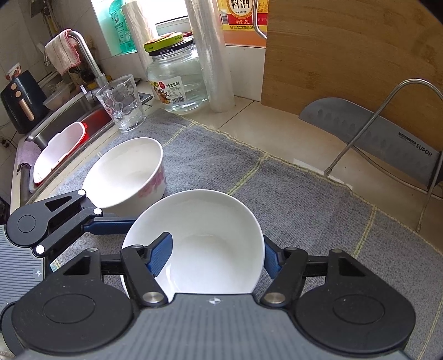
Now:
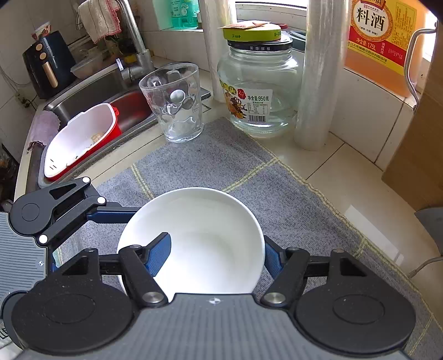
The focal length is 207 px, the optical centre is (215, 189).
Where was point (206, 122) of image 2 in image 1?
[148, 114]
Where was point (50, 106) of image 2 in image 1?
[30, 137]
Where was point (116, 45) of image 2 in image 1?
[79, 76]
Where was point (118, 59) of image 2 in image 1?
[81, 86]
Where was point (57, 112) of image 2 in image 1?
[37, 142]
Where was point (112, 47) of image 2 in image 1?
[76, 78]
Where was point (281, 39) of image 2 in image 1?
[184, 40]
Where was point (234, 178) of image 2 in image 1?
[164, 140]
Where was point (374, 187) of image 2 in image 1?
[279, 122]
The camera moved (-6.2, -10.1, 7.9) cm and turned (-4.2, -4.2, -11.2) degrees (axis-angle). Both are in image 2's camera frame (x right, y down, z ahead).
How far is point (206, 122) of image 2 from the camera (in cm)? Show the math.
Same point in image 1: (148, 114)
Lens distortion: too large to triangulate
Depth by eye ~ 31.3 cm
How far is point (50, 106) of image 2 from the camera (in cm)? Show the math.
Same point in image 1: (30, 137)
Lens distortion: too large to triangulate
Depth by eye ~ 58.9 cm
